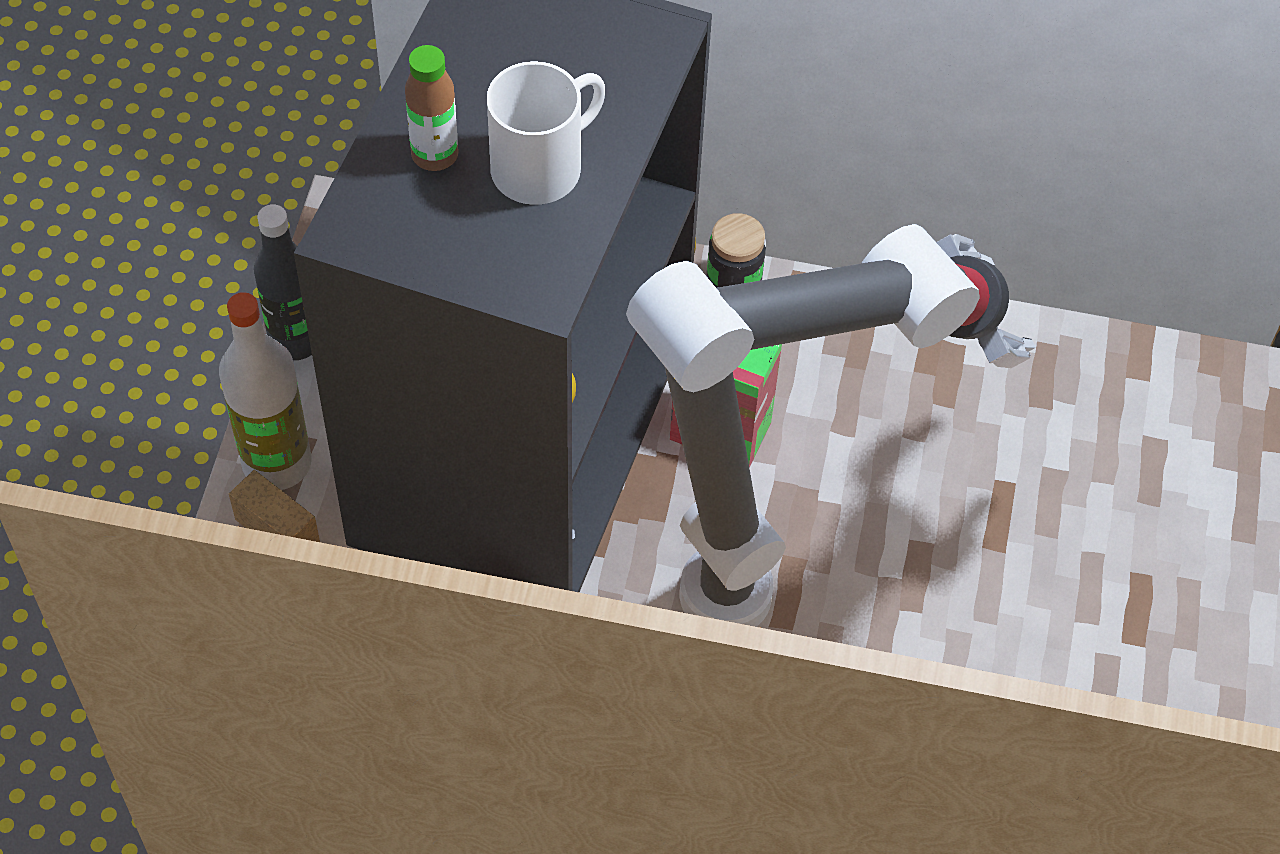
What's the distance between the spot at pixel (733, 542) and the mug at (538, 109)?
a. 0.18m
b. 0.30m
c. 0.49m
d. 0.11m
c.
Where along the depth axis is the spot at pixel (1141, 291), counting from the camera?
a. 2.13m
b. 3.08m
b.
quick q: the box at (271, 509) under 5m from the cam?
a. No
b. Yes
b.
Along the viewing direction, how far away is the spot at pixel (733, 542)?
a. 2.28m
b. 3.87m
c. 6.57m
a.
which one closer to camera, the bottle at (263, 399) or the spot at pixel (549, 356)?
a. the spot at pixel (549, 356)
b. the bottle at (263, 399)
a.
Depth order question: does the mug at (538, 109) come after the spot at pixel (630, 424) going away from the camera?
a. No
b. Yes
a.
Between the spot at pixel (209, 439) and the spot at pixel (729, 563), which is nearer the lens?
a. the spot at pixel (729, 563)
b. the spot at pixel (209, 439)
a.
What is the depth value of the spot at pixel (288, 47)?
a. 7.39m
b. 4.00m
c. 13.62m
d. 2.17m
b.
